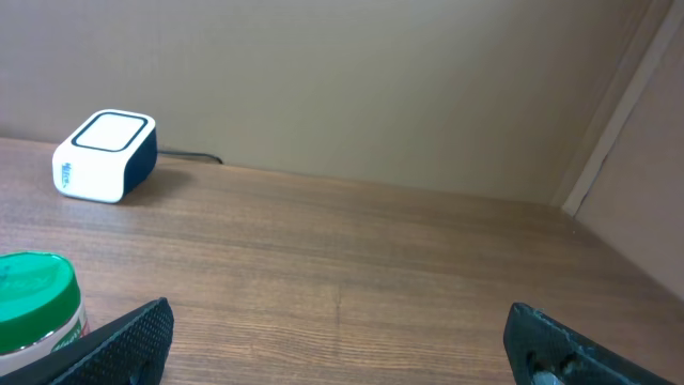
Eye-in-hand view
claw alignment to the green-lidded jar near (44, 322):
Left 0.175 m; down 0.084 m.
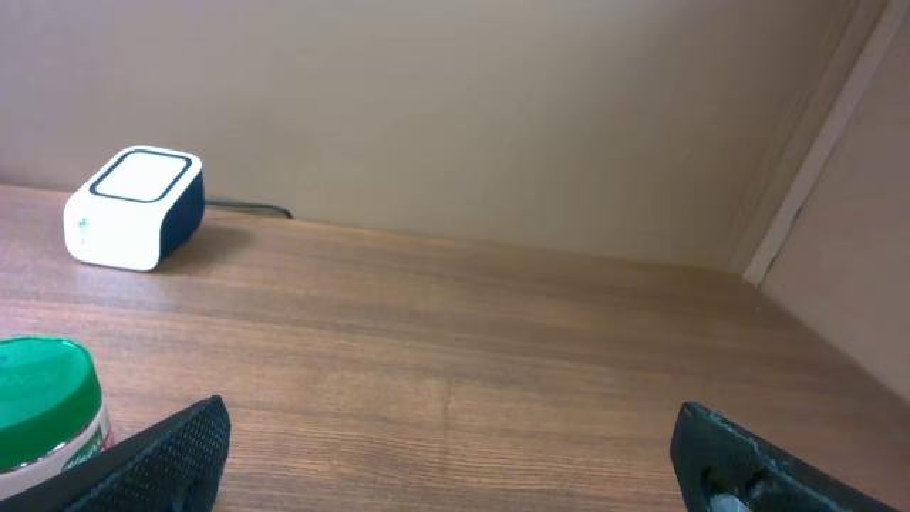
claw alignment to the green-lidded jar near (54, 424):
Left 0.176 m; down 0.082 m.
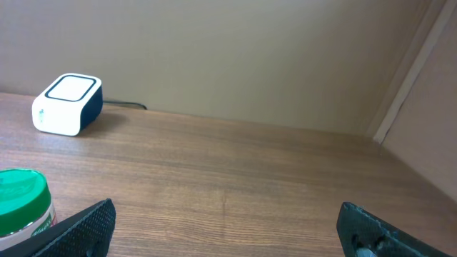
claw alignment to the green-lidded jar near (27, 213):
Left 0.176 m; down 0.082 m.
